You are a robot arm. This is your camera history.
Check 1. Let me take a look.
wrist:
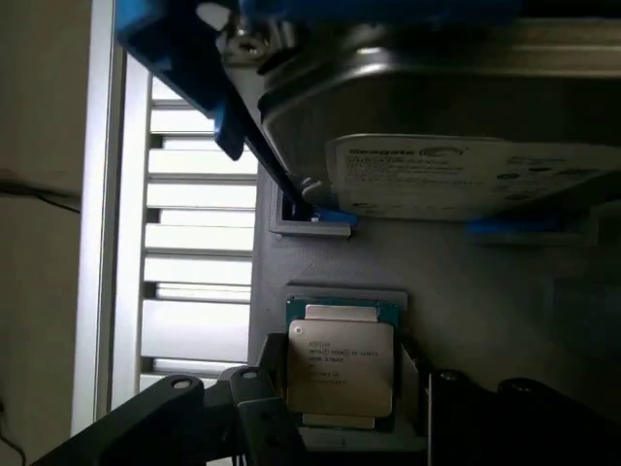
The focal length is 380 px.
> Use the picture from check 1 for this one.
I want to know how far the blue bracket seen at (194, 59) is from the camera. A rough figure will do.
5 cm.
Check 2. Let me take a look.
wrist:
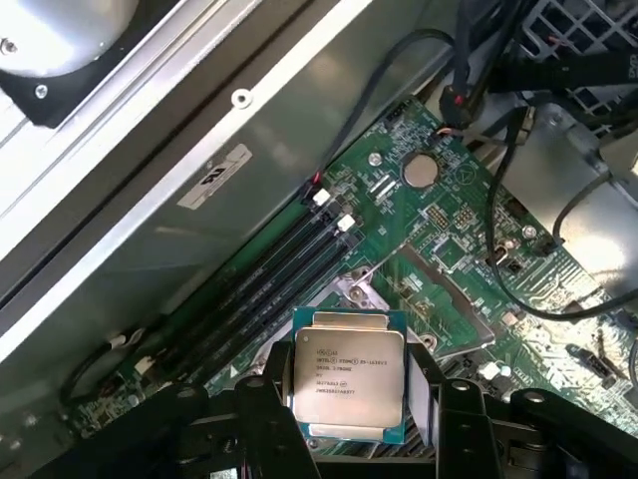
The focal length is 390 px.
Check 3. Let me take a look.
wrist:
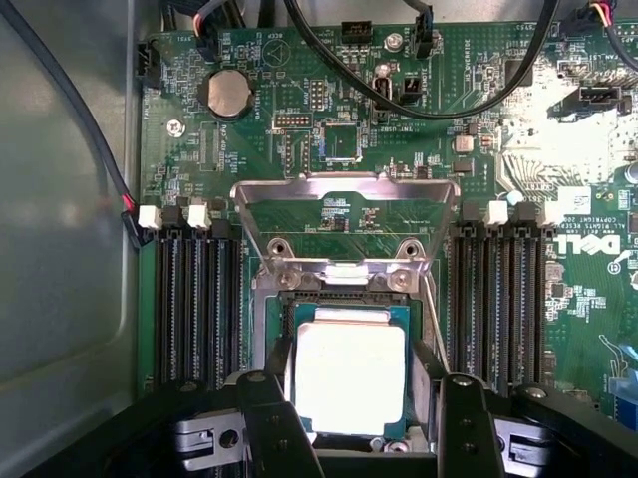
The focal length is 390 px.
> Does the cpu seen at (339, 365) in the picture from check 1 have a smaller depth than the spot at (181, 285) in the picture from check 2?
Yep.
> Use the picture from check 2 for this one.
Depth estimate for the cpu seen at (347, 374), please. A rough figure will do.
13 cm.
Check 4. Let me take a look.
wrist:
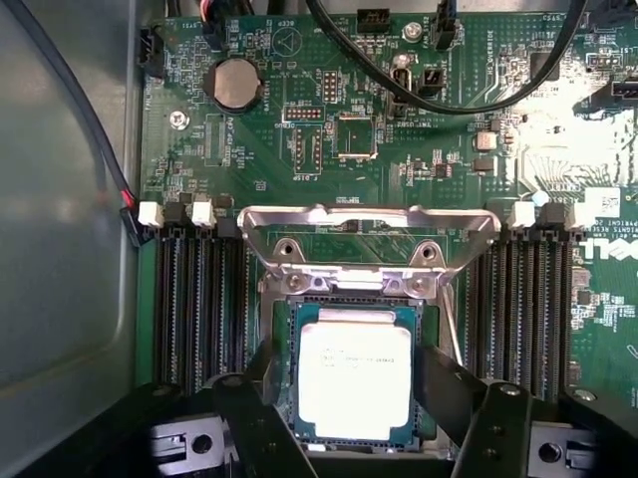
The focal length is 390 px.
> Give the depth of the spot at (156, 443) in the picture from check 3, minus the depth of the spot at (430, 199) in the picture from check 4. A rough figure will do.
-7 cm.
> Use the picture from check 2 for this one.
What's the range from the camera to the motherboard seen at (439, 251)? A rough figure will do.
24 cm.
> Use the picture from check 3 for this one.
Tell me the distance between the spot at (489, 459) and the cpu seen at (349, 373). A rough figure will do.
7 cm.
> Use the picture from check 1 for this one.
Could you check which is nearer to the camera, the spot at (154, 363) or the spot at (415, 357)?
The spot at (415, 357).
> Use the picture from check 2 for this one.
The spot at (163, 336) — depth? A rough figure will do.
25 cm.
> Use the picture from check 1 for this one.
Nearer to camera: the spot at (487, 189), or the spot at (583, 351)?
The spot at (487, 189).
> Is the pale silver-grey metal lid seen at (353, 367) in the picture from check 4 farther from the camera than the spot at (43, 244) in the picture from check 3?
Yep.
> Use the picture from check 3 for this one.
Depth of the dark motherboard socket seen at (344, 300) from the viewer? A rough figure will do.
16 cm.
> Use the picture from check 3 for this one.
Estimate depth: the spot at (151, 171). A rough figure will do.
17 cm.
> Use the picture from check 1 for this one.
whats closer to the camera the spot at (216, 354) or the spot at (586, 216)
The spot at (586, 216).
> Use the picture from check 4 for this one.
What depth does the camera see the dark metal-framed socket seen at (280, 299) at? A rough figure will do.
15 cm.
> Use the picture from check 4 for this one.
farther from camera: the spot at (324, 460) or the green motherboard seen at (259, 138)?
The green motherboard seen at (259, 138).
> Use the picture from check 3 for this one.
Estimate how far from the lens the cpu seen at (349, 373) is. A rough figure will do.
14 cm.
